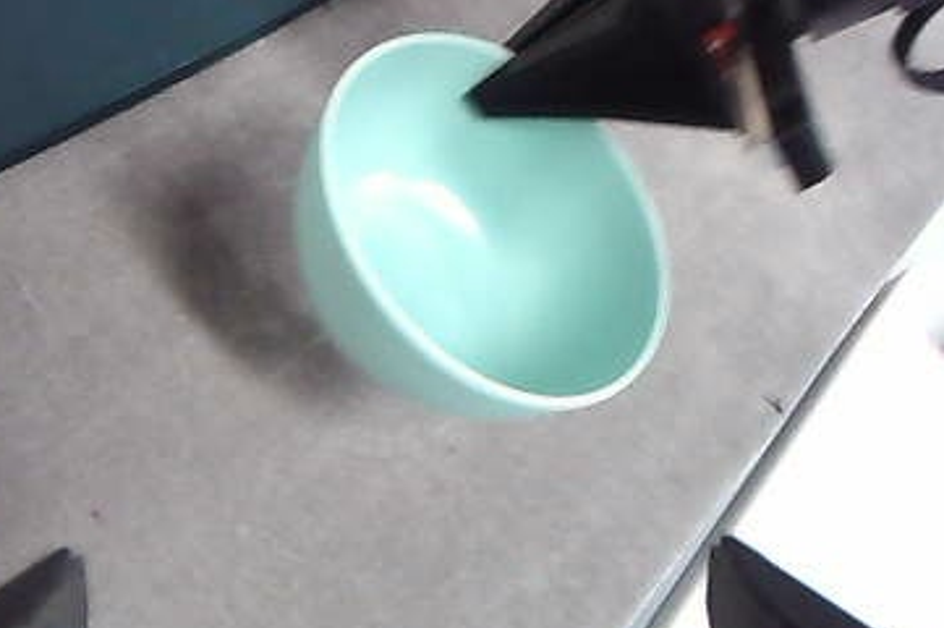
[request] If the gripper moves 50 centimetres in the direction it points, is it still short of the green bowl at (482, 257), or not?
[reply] No
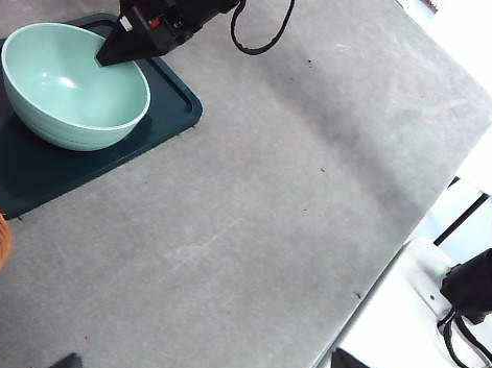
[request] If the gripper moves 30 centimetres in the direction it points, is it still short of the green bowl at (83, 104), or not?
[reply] Yes
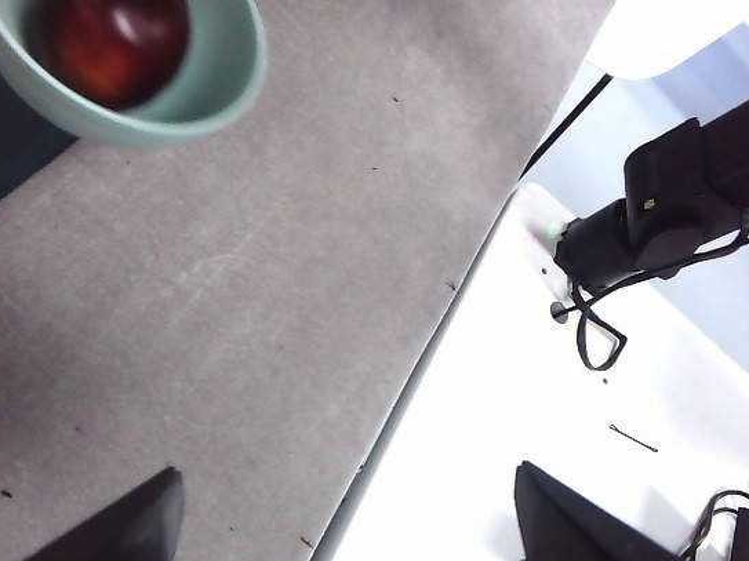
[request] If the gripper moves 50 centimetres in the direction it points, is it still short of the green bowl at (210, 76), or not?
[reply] No
